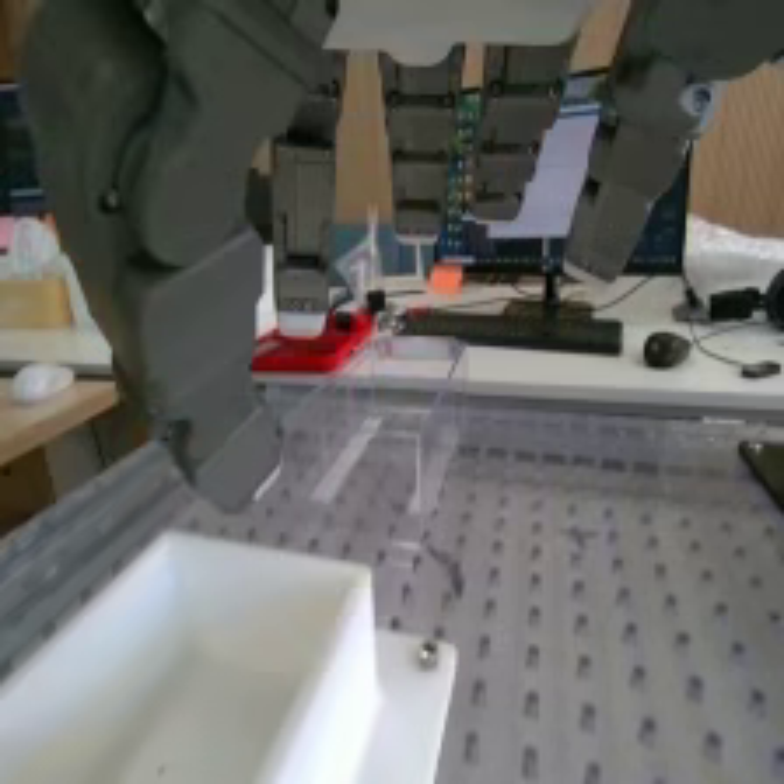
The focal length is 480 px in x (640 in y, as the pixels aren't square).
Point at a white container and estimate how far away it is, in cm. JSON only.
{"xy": [204, 659], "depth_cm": 22.4}
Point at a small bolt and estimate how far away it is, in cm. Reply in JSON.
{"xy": [428, 652], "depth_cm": 23.7}
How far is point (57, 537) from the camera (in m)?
0.342
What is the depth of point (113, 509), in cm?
37.0
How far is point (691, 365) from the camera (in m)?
0.787
